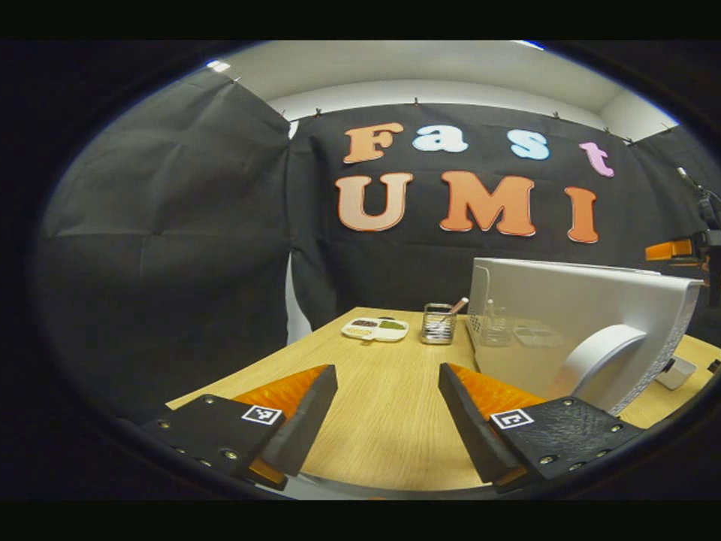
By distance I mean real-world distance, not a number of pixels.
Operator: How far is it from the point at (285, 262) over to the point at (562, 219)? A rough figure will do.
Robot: around 125 centimetres
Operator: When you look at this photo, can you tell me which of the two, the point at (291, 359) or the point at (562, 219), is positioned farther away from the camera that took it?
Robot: the point at (562, 219)
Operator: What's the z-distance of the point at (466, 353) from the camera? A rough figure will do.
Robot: around 48 centimetres
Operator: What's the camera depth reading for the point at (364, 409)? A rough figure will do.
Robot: around 30 centimetres
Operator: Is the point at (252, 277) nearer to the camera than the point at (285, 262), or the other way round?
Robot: the point at (252, 277)
